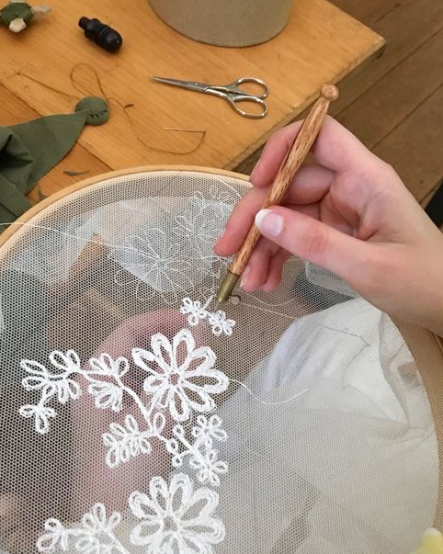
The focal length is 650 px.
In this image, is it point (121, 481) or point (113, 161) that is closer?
point (121, 481)

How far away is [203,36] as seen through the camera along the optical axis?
766mm

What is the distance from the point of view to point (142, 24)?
78 cm

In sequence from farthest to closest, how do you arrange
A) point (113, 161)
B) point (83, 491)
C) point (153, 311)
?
point (113, 161) > point (153, 311) > point (83, 491)

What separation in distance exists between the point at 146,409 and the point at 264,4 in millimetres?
483

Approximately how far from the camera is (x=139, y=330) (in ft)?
1.60

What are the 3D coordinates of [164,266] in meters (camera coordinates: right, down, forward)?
(-0.05, -0.01, 0.53)

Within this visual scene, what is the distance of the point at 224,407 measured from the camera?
480 mm

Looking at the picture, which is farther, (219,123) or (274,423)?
(219,123)

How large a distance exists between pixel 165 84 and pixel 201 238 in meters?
0.26

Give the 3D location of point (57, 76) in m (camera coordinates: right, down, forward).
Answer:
(-0.17, -0.21, 0.72)

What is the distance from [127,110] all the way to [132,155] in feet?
0.20

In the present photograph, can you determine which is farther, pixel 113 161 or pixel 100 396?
pixel 113 161

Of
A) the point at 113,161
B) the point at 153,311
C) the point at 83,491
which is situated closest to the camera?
the point at 83,491

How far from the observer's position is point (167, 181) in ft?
1.84

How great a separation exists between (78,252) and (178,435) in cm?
16

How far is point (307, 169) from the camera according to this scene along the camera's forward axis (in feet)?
1.84

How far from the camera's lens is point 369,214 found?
19.6 inches

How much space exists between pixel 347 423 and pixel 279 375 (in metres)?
0.07

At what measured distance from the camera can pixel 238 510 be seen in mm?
444

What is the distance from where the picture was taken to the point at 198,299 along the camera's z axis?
52 cm

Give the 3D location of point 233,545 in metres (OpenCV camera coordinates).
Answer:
(0.01, 0.18, 0.43)

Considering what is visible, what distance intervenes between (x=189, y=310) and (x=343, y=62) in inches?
17.3
